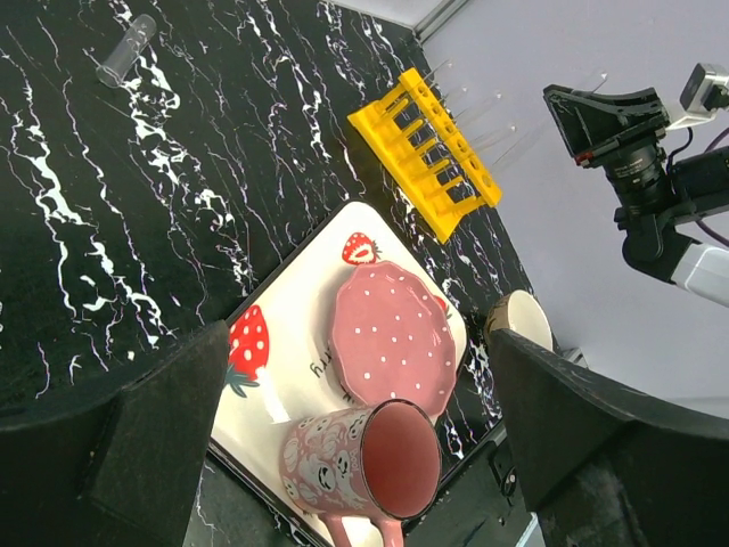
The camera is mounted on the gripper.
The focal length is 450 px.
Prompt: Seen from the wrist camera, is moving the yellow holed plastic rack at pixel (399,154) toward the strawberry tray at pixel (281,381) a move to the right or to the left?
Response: left

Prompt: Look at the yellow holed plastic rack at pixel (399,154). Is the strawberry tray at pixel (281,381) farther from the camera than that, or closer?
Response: closer

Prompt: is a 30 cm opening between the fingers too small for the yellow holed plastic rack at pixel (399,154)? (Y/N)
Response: N

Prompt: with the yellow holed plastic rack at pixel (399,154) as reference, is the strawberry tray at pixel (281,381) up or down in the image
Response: down

